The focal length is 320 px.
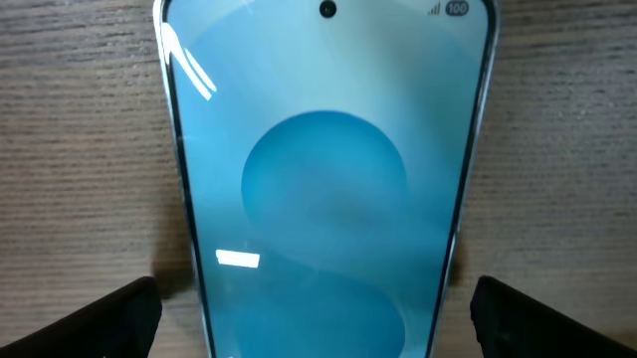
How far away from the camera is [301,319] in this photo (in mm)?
97

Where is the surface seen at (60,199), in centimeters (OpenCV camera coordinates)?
(-7.2, 0.5, 8.9)

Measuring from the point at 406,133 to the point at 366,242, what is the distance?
0.03m

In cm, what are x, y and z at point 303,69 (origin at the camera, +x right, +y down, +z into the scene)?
(-0.4, -2.4, 7.1)

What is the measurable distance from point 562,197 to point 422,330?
5.8 cm

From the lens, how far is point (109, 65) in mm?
77

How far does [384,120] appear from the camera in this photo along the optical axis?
0.250ft

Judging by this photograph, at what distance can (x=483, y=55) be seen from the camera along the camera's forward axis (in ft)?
0.24

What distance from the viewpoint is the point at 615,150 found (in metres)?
0.09

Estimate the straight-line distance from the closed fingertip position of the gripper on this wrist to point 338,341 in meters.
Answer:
0.02

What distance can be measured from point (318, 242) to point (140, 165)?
0.05 meters

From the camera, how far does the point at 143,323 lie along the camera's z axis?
86 millimetres

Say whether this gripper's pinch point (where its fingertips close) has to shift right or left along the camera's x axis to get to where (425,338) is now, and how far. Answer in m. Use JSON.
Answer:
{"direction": "right", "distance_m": 0.035}

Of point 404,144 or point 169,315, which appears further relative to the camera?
point 169,315

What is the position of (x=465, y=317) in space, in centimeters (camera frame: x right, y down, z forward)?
(4.9, 4.7, 10.9)

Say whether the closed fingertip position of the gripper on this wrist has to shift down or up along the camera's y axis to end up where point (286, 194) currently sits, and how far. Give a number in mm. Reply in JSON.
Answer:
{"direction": "up", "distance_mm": 30}

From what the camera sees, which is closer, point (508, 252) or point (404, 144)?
point (404, 144)

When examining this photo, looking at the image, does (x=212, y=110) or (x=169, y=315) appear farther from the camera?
(x=169, y=315)

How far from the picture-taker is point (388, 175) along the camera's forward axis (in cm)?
8.1

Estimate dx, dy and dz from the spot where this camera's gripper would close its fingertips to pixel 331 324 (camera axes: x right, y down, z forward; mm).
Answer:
(5, 11, 3)

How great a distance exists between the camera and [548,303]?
10.8 centimetres

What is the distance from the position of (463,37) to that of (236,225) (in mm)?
70

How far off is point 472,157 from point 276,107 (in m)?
0.05

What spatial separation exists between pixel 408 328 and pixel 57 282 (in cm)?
11.0

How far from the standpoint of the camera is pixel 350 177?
0.265ft
